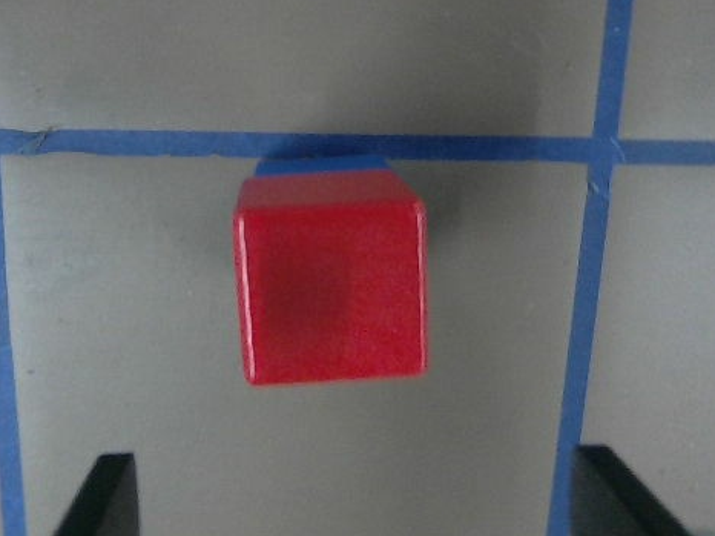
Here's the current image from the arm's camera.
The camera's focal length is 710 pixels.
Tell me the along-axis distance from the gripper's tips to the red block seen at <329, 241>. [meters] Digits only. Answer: 0.03
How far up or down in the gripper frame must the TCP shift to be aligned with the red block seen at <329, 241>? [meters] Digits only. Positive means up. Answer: 0.05
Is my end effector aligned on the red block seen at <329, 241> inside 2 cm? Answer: no
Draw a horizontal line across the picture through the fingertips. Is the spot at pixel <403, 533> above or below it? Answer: below
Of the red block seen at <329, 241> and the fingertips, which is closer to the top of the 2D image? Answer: the red block seen at <329, 241>
